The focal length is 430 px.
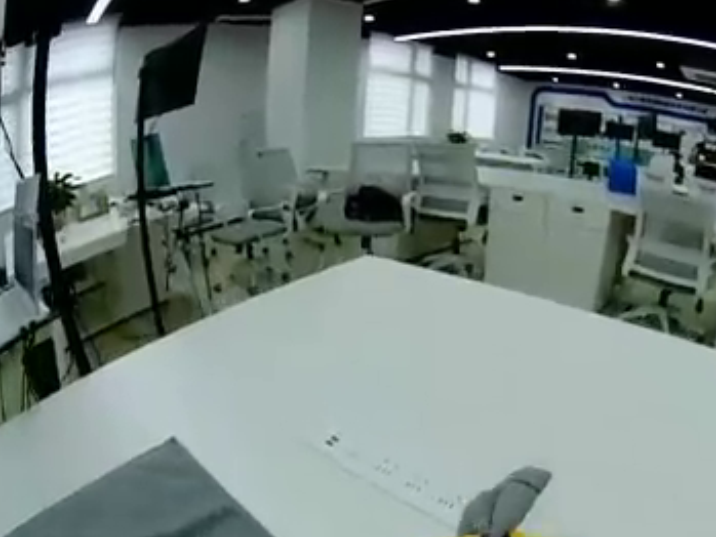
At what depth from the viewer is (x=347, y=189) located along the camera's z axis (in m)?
3.041

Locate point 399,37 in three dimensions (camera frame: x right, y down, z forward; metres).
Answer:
(0.367, -3.403, 5.745)

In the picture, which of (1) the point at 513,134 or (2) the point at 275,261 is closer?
(2) the point at 275,261

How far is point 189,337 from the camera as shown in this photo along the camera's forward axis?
82.2 cm

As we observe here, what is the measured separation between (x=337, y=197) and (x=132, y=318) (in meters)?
1.781

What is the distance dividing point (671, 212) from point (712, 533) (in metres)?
2.359

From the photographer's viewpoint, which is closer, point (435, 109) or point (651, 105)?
point (651, 105)

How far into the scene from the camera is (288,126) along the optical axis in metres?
4.357

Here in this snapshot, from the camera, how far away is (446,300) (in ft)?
2.998

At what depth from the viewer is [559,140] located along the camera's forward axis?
5.604 metres

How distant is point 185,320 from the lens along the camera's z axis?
2.688 meters

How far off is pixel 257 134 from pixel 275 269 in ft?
7.826

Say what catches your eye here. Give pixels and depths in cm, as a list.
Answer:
- white table [583, 398]: 54.3 cm

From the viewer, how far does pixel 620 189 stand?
9.397 ft

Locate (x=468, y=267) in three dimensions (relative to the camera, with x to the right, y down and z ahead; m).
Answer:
(0.844, -0.014, 3.252)

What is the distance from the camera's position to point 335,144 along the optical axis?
182.11 inches

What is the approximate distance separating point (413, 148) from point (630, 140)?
146.03 inches

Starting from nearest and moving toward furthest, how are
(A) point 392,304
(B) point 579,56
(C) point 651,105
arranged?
(A) point 392,304
(C) point 651,105
(B) point 579,56
